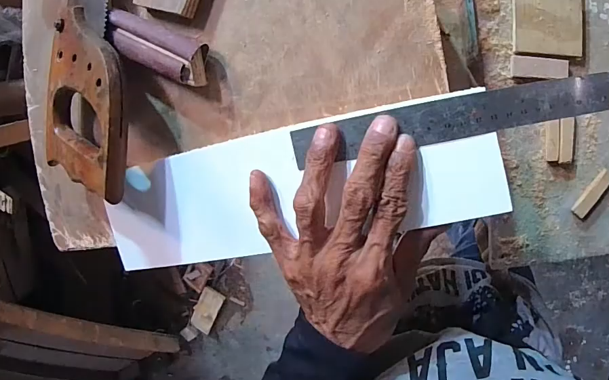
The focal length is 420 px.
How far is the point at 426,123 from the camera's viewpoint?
0.246m

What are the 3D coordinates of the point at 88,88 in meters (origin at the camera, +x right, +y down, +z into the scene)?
(-0.164, -0.072, 0.274)

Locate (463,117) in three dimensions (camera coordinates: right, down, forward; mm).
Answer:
(96, -45, 238)

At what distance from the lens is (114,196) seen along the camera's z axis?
0.924 feet

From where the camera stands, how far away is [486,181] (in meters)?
0.243

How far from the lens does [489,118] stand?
0.767 ft

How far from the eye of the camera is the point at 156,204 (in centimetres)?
31.1

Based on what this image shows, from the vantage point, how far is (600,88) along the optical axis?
212mm

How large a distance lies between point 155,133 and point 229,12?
0.109 metres

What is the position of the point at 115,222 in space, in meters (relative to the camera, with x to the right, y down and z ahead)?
(-0.161, 0.027, 0.326)

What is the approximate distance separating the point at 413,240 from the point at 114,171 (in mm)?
215

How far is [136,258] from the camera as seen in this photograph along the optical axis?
0.330m

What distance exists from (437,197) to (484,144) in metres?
0.045

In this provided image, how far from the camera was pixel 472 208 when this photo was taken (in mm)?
250

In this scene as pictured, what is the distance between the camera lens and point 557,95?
22.0 cm
